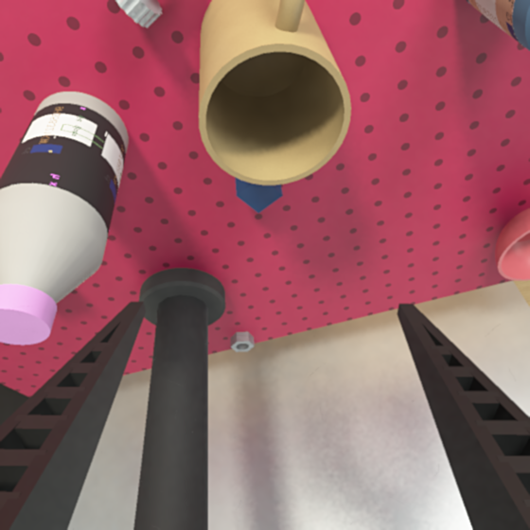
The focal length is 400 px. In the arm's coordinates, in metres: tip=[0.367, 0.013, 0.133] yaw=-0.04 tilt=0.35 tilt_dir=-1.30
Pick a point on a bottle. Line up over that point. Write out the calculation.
Bottle: pixel (56, 209)
Going straight down, the gripper lands at: (240, 66)
Gap right in the picture ≈ -0.095 m
Gap up in the picture ≈ -0.018 m
Picture right, in the arm's axes = (cos(yaw), sin(yaw)) = (cos(-0.04), sin(-0.04)) = (0.999, -0.040)
Picture up, in the arm's axes = (-sin(yaw), cos(yaw)) = (0.040, 0.999)
Move = gap right · picture right + gap up · picture up = -0.095 · (0.999, -0.040) + (-0.018) · (0.040, 0.999) = (-0.096, -0.014) m
Target = tip + move = (0.367, 0.013) + (-0.096, -0.014) = (0.271, -0.001) m
Distance to move = √((-0.096)² + (-0.014)²) = 0.097 m
Lined up before the move (within 0.02 m)? 0.097 ≥ 0.02, so no
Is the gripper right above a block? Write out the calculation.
Block: pixel (257, 194)
Going straight down, the gripper lands at: (240, 66)
Gap right in the picture ≈ 0.007 m
Gap up in the picture ≈ -0.087 m
Picture right, in the arm's axes = (cos(yaw), sin(yaw)) = (cos(-0.04), sin(-0.04)) = (0.999, -0.040)
Picture up, in the arm's axes = (-sin(yaw), cos(yaw)) = (0.040, 0.999)
Move = gap right · picture right + gap up · picture up = 0.007 · (0.999, -0.040) + (-0.087) · (0.040, 0.999) = (0.004, -0.087) m
Target = tip + move = (0.367, 0.013) + (0.004, -0.087) = (0.371, -0.074) m
Distance to move = √(0.004² + (-0.087)²) = 0.087 m
Lined up (within 0.02 m)? 0.087 ≥ 0.02, so no
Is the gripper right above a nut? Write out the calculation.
Nut: pixel (241, 342)
Going straight down, the gripper lands at: (240, 66)
Gap right in the picture ≈ -0.017 m
Gap up in the picture ≈ -0.327 m
Picture right, in the arm's axes = (cos(yaw), sin(yaw)) = (cos(-0.04), sin(-0.04)) = (0.999, -0.040)
Picture up, in the arm's axes = (-sin(yaw), cos(yaw)) = (0.040, 0.999)
Move = gap right · picture right + gap up · picture up = -0.017 · (0.999, -0.040) + (-0.327) · (0.040, 0.999) = (-0.030, -0.326) m
Target = tip + move = (0.367, 0.013) + (-0.030, -0.326) = (0.337, -0.313) m
Distance to move = √((-0.030)² + (-0.326)²) = 0.327 m
Lined up (within 0.02 m)? 0.327 ≥ 0.02, so no
